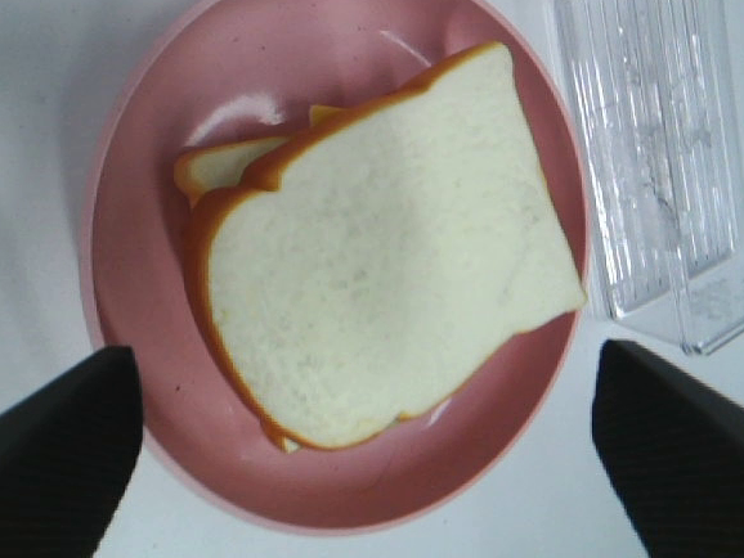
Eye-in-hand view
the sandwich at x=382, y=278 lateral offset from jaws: 6 millimeters right
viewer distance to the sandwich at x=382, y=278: 201 millimeters
